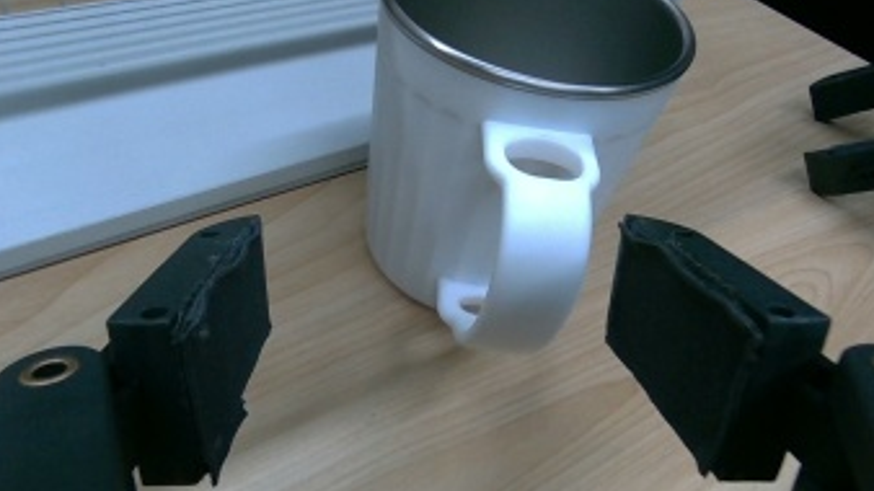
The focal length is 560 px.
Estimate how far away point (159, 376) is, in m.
0.07
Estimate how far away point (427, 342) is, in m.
0.20
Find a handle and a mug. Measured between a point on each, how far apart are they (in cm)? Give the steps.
Handle: at (528, 251), depth ~ 12.6 cm
Mug: at (515, 140), depth ~ 13.7 cm
Offset across the image ~ 2.7 cm
Depth offset = 13.7 - 12.6 = 1.1 cm
Straight-line distance = sqrt(offset across the image**2 + depth offset**2) = sqrt(2.7**2 + 1.1**2) = 2.9 cm
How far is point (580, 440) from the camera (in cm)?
18.3
